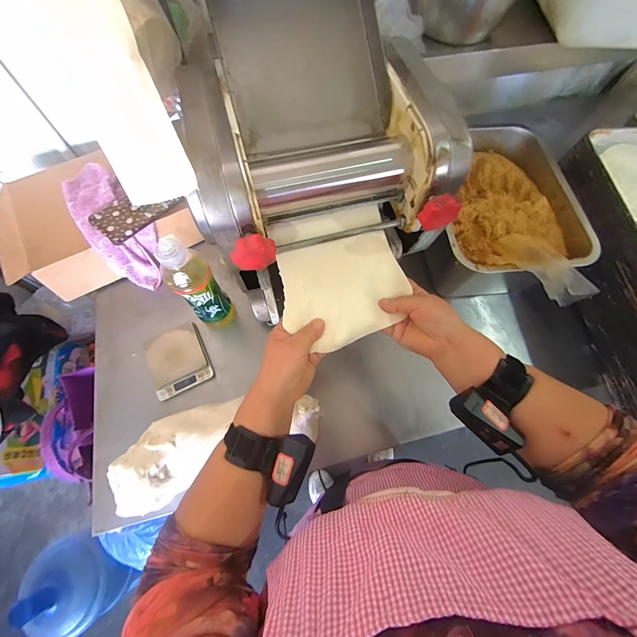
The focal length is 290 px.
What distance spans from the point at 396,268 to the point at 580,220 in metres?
0.421

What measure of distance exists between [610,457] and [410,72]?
0.439 metres

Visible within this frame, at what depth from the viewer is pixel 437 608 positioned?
17.4 cm

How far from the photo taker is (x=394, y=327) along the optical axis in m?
0.377

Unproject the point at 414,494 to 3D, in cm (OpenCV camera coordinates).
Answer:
(8.8, 16.2, 26.6)

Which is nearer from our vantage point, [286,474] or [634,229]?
[286,474]

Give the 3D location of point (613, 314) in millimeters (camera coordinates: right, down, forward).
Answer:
(552, -7, 543)

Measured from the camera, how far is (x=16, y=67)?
54.2cm

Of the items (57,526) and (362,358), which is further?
(57,526)

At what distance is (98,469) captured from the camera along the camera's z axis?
1.613 ft

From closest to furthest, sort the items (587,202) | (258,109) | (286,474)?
(286,474), (258,109), (587,202)

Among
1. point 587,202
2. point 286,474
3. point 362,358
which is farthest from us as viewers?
point 362,358

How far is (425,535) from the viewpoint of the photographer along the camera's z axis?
230mm

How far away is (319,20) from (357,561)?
56.2 cm

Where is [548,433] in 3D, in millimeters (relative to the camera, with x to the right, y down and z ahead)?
(228, 114, 287)

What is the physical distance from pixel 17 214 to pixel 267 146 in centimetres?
58.1

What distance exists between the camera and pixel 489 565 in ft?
0.660

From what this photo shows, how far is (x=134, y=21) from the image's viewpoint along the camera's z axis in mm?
293

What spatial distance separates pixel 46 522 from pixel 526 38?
1899 millimetres

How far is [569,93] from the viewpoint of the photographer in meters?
0.924

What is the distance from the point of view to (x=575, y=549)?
19.8 centimetres

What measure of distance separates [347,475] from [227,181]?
1171 mm

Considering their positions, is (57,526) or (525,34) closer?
(525,34)
